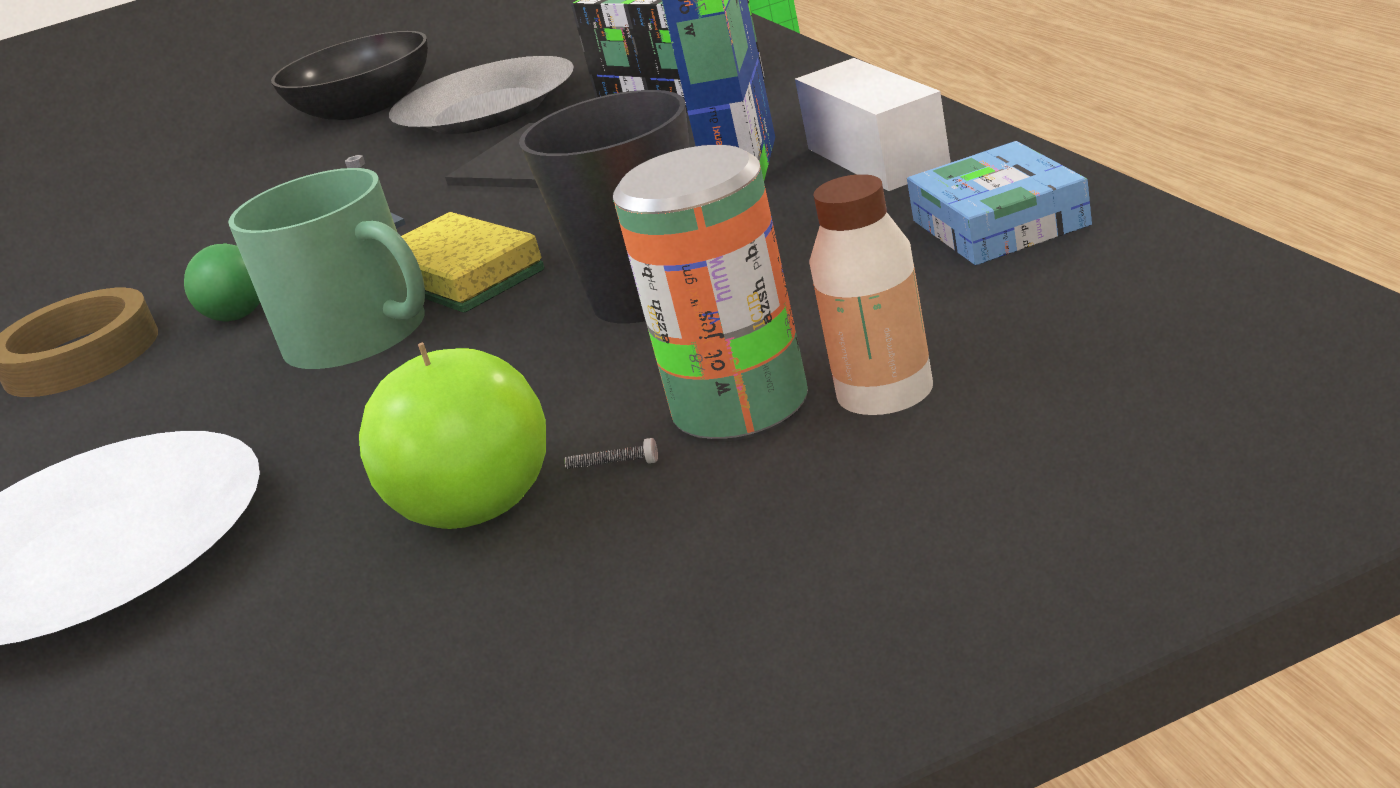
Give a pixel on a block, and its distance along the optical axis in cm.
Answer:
(873, 121), 87.1 cm

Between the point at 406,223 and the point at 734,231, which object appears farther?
the point at 406,223

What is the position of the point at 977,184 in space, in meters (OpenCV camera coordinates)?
(0.151, -0.114, 0.796)

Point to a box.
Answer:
(999, 202)

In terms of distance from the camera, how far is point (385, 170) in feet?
3.757

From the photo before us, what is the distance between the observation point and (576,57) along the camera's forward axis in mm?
1309

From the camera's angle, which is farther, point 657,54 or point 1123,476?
point 657,54

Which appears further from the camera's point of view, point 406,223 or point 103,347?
point 406,223

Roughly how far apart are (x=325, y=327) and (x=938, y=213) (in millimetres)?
349

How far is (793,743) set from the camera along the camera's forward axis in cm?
49.4

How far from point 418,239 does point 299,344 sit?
120 millimetres

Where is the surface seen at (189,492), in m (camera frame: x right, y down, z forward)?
(-0.256, 0.049, 0.736)

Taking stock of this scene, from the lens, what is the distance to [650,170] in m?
0.651

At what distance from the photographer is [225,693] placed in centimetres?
59.1

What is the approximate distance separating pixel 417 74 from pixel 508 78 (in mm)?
88

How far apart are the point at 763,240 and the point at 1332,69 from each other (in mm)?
2457

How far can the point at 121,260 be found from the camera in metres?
1.097

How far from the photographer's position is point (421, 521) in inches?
25.19

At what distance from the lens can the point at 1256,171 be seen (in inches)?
95.79
